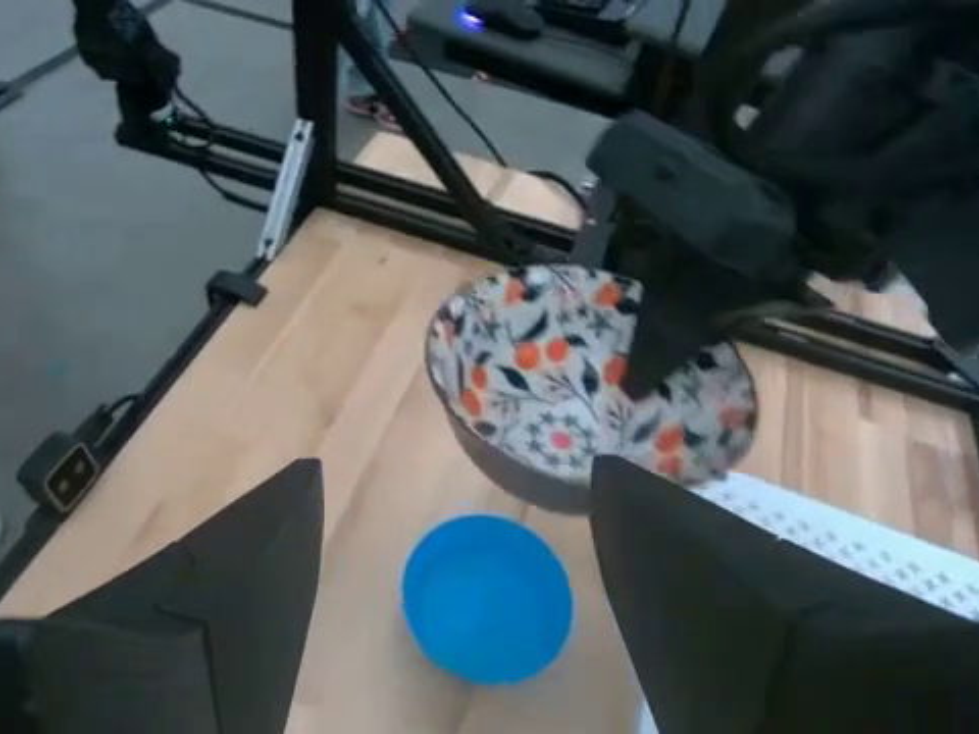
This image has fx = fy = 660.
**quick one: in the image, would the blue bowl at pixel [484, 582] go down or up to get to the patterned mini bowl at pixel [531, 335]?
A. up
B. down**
A

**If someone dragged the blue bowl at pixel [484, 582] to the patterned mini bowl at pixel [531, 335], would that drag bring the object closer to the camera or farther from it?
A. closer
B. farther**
A

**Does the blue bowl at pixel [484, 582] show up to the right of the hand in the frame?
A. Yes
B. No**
A

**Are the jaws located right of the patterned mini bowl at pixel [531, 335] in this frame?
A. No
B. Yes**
A

